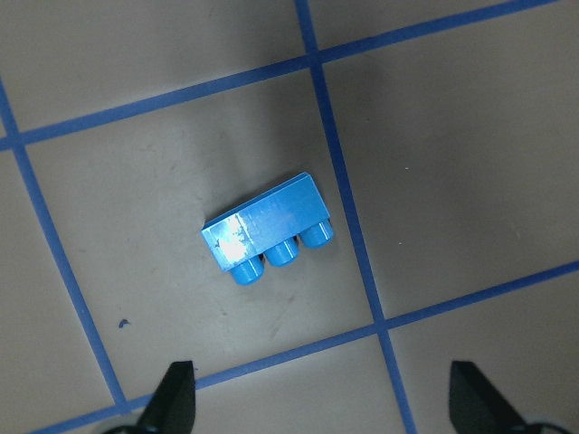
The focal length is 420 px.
3D dist the point at x=149, y=63 to the point at x=158, y=71 (inches) = 0.3
depth reading for the point at x=511, y=225 (inches) = 14.6
camera depth of the point at x=392, y=400 (inches) = 15.5
the point at x=149, y=63 depth value (inches) = 12.8
